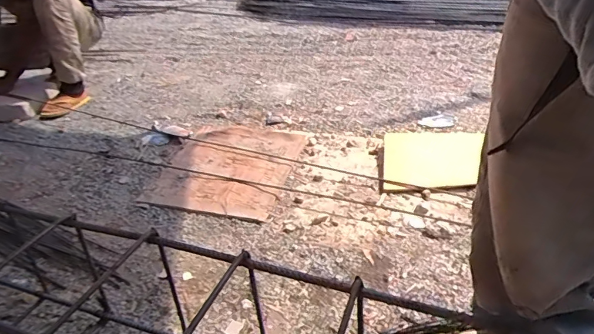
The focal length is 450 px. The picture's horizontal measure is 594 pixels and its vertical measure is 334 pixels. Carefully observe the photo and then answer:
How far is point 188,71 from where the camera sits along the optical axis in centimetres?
211.1

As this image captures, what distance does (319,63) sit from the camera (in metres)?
2.067

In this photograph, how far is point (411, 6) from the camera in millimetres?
2715

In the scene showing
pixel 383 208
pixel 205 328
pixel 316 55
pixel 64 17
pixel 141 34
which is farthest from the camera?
pixel 141 34

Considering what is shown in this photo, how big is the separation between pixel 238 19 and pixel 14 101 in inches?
54.60

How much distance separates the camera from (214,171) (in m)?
1.329

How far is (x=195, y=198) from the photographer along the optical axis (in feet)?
4.010

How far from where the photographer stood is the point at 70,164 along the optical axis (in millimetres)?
1446

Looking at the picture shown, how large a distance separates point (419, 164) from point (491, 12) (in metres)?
1.555

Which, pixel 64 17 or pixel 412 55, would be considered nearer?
pixel 64 17

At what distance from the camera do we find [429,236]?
1066 millimetres

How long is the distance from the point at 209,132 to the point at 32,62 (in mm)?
952

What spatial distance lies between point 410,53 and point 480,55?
300 millimetres

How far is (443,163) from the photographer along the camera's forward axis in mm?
1370

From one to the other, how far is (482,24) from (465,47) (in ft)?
1.137

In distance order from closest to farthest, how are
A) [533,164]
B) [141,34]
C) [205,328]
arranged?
[533,164], [205,328], [141,34]

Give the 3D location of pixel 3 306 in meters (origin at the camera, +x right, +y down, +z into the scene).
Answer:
(-0.654, 0.311, 0.971)

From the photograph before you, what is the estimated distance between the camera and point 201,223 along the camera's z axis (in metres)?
1.165

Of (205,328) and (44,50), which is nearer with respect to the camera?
(205,328)

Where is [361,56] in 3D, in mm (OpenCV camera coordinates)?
(297, -507, 2091)

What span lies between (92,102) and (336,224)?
4.150ft

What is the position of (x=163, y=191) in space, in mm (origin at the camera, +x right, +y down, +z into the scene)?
(-388, 71, 1284)

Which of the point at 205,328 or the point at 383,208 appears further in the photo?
the point at 383,208
